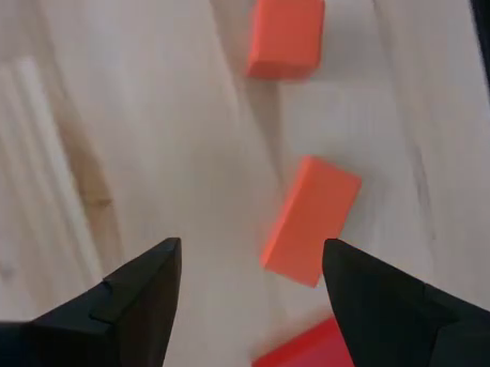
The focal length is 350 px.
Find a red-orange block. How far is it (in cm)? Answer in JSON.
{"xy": [323, 194], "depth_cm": 16.6}
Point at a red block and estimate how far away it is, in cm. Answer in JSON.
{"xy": [311, 362], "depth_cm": 18.1}
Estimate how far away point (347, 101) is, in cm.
17.9
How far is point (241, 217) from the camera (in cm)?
18.1
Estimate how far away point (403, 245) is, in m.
0.19
